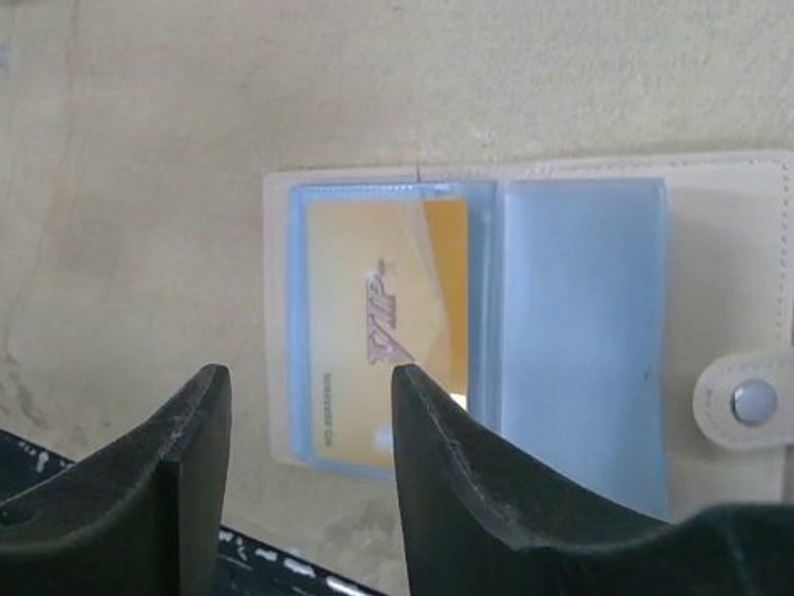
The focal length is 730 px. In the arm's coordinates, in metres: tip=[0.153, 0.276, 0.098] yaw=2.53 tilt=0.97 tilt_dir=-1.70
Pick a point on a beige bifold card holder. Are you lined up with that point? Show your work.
Beige bifold card holder: at (574, 283)
Spot straight below the gripper: (462, 339)
Gap right in the picture ≈ 0.030 m
Gap up in the picture ≈ 0.018 m
Picture right, in the arm's axes = (cos(yaw), sin(yaw)) = (cos(2.53), sin(2.53)) = (-0.819, 0.574)
Picture up, in the arm's axes = (-sin(yaw), cos(yaw)) = (-0.574, -0.819)
Move = gap right × picture right + gap up × picture up = 0.030 × (-0.819, 0.574) + 0.018 × (-0.574, -0.819) = (-0.035, 0.002) m
Goal = tip + move = (0.153, 0.276) + (-0.035, 0.002) = (0.118, 0.278) m
Distance to move = √((-0.035)² + 0.002²) = 0.035 m
Lined up (within 0.02 m)? 0.035 ≥ 0.02, so no
